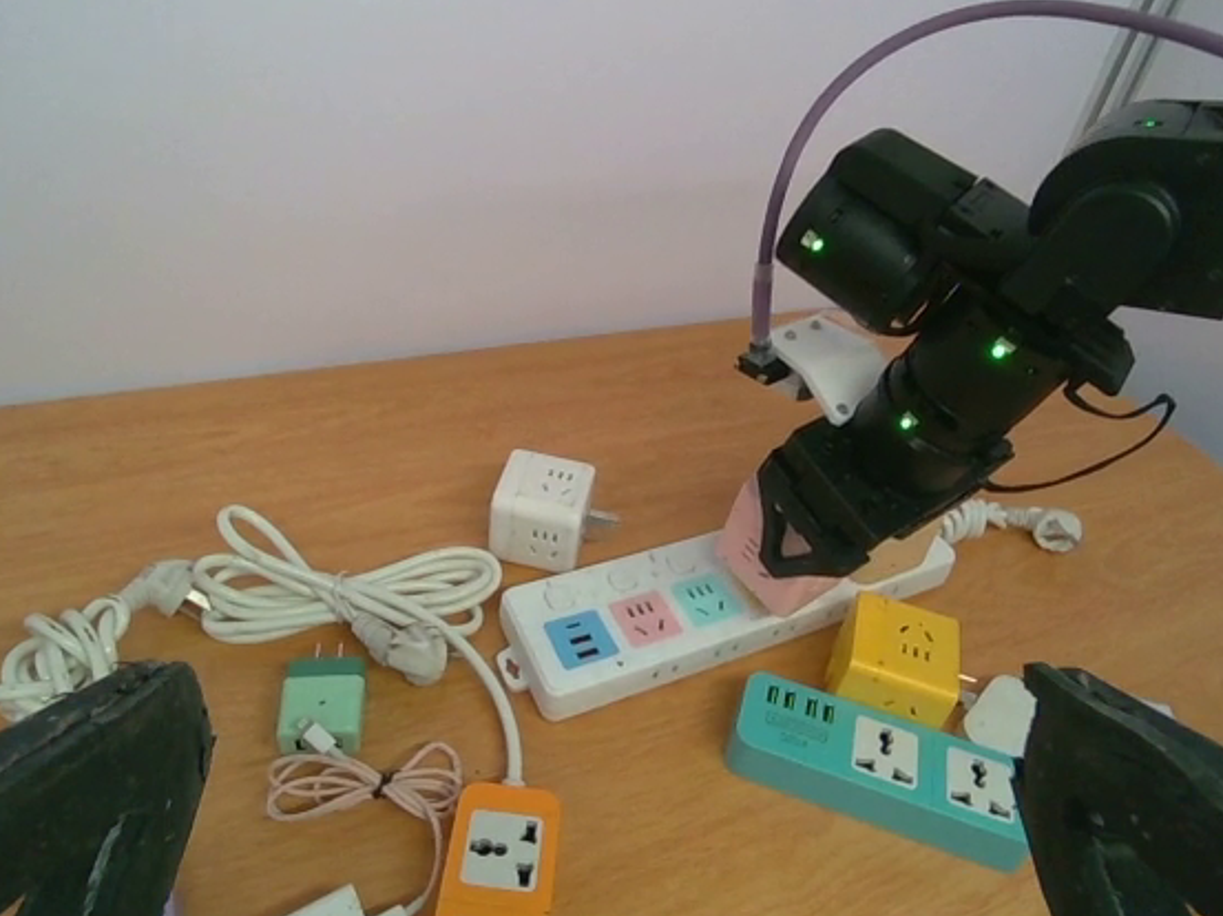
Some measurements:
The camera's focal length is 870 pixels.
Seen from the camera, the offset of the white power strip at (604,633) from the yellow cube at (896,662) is 15.8 centimetres left, 0.8 centimetres up and 2.9 centimetres forward.
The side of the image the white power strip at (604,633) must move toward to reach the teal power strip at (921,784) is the right.
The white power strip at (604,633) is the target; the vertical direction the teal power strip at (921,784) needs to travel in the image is up.
